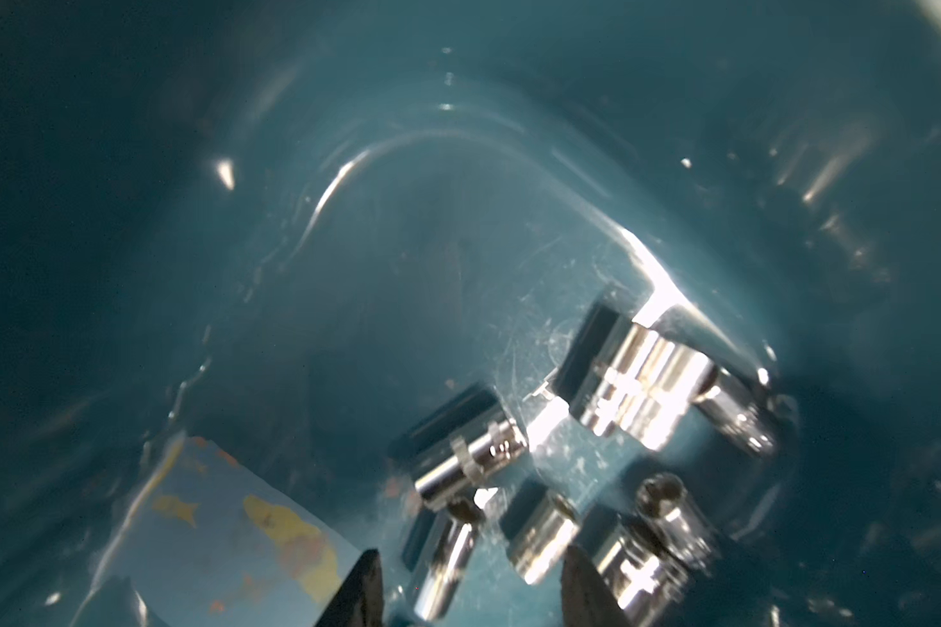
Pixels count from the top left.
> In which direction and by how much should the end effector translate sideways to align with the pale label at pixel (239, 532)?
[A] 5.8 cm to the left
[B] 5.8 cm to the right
A
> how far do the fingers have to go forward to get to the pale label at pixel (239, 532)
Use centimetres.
0.7 cm
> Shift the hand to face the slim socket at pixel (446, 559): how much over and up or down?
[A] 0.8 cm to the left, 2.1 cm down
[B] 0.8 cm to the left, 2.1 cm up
A
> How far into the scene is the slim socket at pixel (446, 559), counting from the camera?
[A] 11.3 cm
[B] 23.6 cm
A
